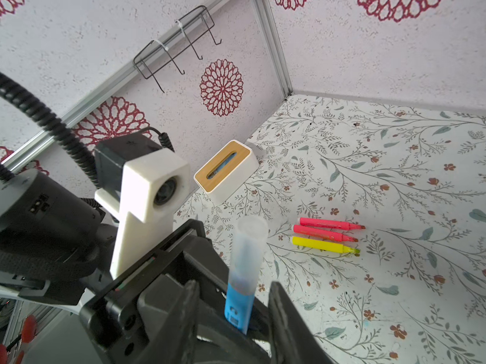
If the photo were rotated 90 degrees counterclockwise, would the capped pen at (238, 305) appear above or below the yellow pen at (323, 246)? Below.
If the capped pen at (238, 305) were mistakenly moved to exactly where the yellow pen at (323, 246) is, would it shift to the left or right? Right.
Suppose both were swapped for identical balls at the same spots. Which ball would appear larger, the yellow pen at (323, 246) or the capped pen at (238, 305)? The capped pen.
